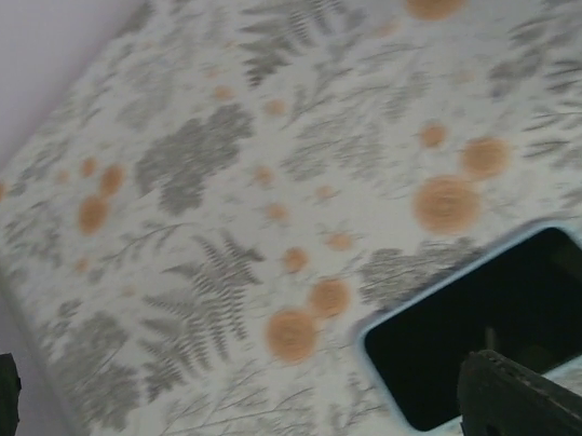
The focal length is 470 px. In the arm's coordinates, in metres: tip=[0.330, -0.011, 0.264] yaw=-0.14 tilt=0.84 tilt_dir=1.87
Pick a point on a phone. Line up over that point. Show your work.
Phone: at (536, 303)
Spot straight below the gripper: (400, 361)
Offset right in the picture ≈ 0.082 m
Offset up in the picture ≈ 0.033 m
Picture right, in the arm's axes = (cos(yaw), sin(yaw)) = (cos(-0.14), sin(-0.14)) = (0.990, -0.140)
Picture up, in the arm's axes = (-sin(yaw), cos(yaw)) = (0.140, 0.990)
Move = offset right · picture right + offset up · picture up = 0.082 · (0.990, -0.140) + 0.033 · (0.140, 0.990) = (0.086, 0.021) m
New position = tip + move = (0.330, -0.011) + (0.086, 0.021) = (0.416, 0.010) m
Distance to move = √(0.086² + 0.021²) = 0.089 m
Lined up already (within 0.02 m)? 0.089 ≥ 0.02, so no
